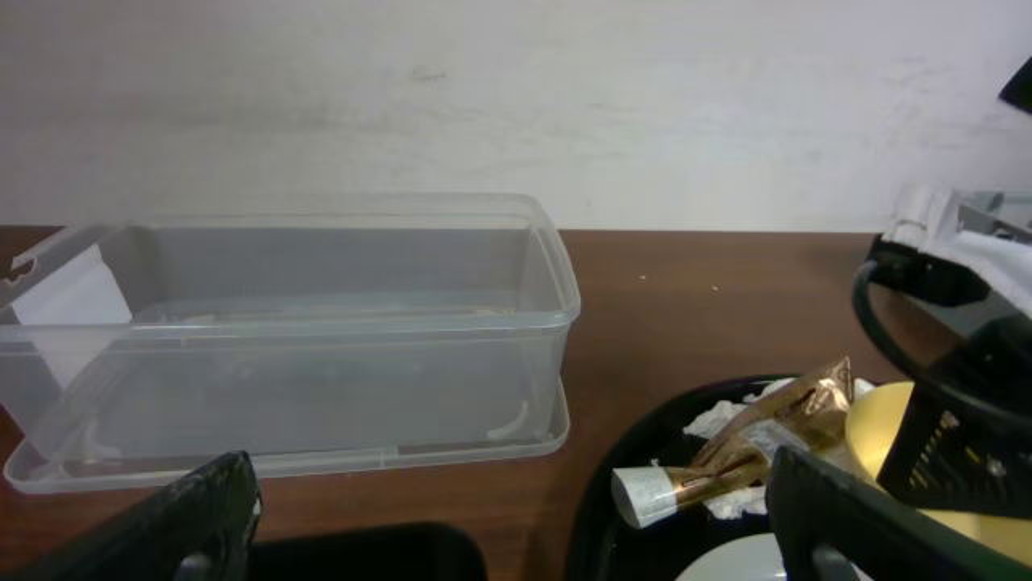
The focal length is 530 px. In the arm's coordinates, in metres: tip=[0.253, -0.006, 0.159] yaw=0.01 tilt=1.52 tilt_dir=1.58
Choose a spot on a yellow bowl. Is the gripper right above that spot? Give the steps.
Yellow bowl: pixel (1002, 533)
Spot straight below the gripper: below the picture
Error right in the picture: about 0.216 m
Error up in the picture: about 0.079 m
Picture right, in the arm's axes = (cos(yaw), sin(yaw)) = (cos(0.01), sin(0.01)) = (1.000, 0.010)
Picture up, in the arm's axes = (-sin(yaw), cos(yaw)) = (-0.010, 1.000)
Move = error right * picture right + error up * picture up = 0.216 * (1.000, 0.010) + 0.079 * (-0.010, 1.000) = (0.215, 0.081) m
New position = tip + move = (0.253, -0.006) + (0.215, 0.081) = (0.468, 0.075) m
Length of the move = sqrt(0.215^2 + 0.081^2) = 0.230 m
Lined up (within 0.02 m)? 0.230 >= 0.02, so no
